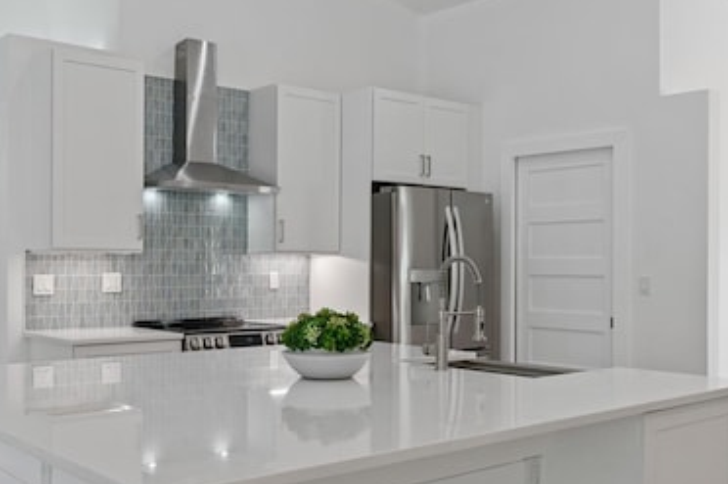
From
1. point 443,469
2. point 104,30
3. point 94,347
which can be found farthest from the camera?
point 104,30

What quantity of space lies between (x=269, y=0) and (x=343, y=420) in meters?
4.42

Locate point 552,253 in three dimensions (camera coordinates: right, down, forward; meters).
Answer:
(1.25, 0.08, 5.87)

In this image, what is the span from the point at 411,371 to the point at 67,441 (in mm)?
1426

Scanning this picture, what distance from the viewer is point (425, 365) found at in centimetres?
310

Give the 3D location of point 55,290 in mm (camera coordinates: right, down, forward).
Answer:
(-1749, 278, 4892)

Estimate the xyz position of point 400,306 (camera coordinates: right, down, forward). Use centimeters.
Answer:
(23, 41, 553)

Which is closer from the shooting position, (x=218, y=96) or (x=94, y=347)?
(x=94, y=347)

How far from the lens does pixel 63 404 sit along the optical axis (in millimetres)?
2142

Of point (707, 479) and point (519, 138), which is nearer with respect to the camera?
point (707, 479)

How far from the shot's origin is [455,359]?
3.64m

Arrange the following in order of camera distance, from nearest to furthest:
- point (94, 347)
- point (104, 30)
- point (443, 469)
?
point (443, 469) → point (94, 347) → point (104, 30)

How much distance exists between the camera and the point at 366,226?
222 inches

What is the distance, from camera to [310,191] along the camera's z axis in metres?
5.61

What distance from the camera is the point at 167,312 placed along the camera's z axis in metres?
5.30

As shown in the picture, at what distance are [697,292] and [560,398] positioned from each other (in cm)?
309

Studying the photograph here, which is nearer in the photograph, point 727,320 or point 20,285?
point 20,285

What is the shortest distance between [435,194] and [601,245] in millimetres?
1096

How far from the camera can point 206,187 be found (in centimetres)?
497

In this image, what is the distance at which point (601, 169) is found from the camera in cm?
564

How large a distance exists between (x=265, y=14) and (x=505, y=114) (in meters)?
1.79

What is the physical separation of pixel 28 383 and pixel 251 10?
151 inches

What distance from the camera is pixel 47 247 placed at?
14.8 ft
